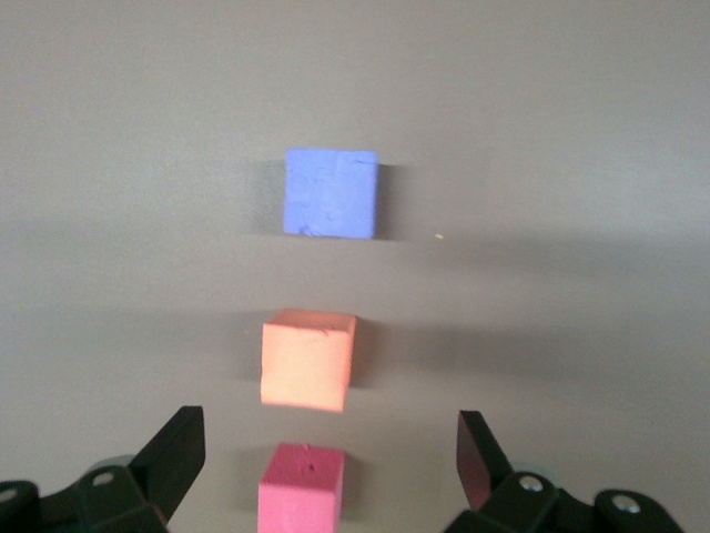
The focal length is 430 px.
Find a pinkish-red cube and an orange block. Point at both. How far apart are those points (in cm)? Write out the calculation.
Pinkish-red cube: at (302, 489), depth ≈ 32.8 cm
Orange block: at (308, 358), depth ≈ 31.2 cm
Difference in the image plane ≈ 10.4 cm
Depth difference = 32.8 − 31.2 = 1.6 cm
Distance = √(difference in the image plane² + depth difference²) = √(10.4² + 1.6²) = 10.5 cm
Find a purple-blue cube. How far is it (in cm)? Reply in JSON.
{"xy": [331, 194], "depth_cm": 29.5}
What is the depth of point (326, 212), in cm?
29.8
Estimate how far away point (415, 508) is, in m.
0.384
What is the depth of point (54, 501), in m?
0.102
